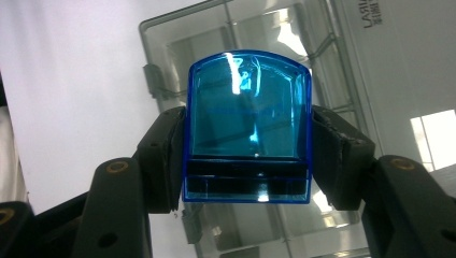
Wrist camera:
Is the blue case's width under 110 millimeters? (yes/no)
Yes
